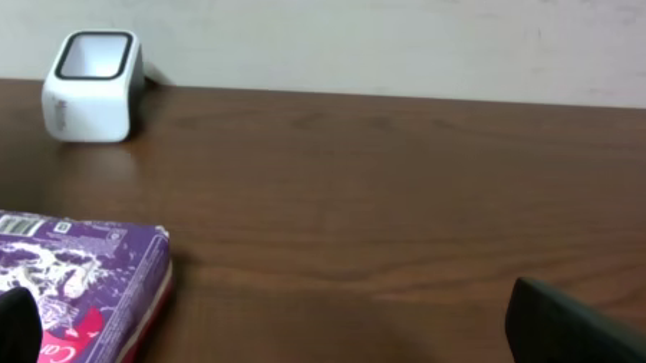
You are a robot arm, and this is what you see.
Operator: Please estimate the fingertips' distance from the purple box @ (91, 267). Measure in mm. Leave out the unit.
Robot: 185
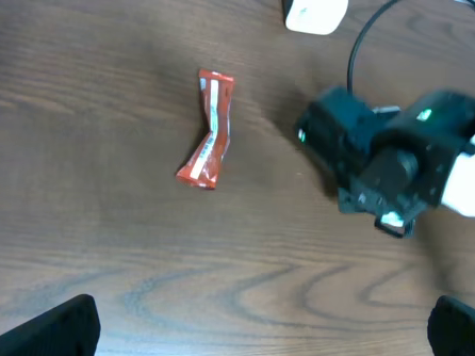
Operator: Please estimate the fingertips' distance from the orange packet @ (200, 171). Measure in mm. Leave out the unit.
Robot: 350
